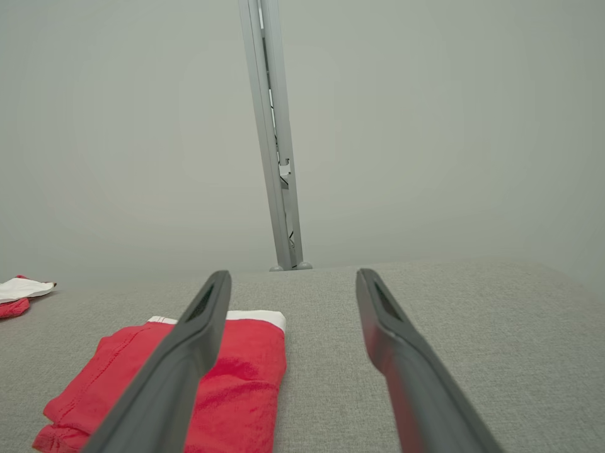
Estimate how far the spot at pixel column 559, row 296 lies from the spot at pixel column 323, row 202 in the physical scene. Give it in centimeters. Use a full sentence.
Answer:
The real-world distance between the spot at pixel column 323, row 202 and the spot at pixel column 559, row 296 is approximately 47.4 cm.
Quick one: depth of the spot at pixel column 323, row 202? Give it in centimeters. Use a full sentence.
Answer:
From the lens, the spot at pixel column 323, row 202 is about 73.7 cm away.
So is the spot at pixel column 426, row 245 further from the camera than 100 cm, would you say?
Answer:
No
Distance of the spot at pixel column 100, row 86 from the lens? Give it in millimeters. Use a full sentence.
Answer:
The camera sees the spot at pixel column 100, row 86 at a depth of 653 mm.
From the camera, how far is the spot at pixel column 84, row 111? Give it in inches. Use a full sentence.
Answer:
The depth of the spot at pixel column 84, row 111 is 26.3 in.
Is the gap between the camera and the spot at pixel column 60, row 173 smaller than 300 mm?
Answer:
No
